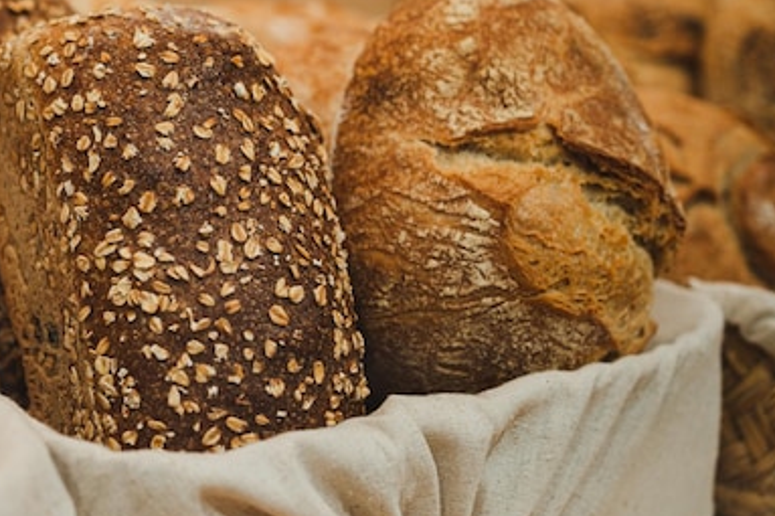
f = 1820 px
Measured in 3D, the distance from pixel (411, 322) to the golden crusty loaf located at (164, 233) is 13 centimeters.
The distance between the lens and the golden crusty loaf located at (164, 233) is 77 centimeters.
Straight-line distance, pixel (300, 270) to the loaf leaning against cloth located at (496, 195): 10 centimeters.
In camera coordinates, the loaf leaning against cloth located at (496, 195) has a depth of 82 centimeters.
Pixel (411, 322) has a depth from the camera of 83 centimeters.
